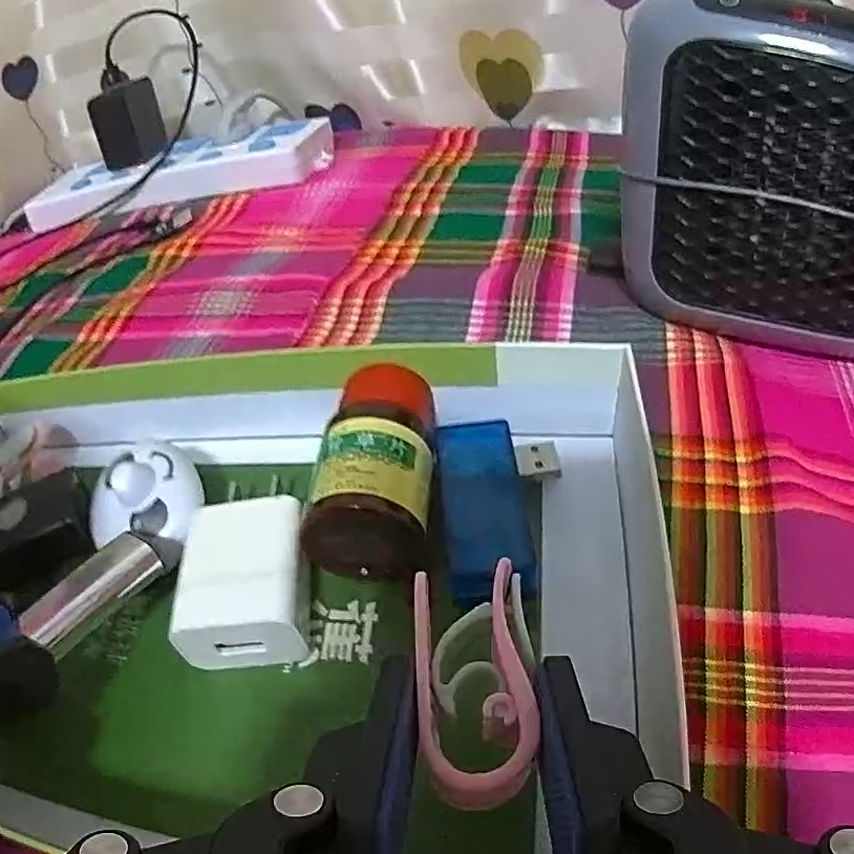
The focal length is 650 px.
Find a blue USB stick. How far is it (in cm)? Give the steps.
Pixel: (482, 504)
Endpoints: (441, 519), (529, 508)
Span in pixels = sqrt((529 - 441)**2 + (519 - 508)**2) = 89 px
True span ~ 2.2 cm
Depth = focal length * true span / span in pixels = 650 * 2.2 / 89 = 16.1 cm
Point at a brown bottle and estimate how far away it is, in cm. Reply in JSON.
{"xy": [369, 483], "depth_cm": 14.9}
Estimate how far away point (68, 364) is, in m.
0.253
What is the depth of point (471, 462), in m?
0.171
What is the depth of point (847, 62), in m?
0.133
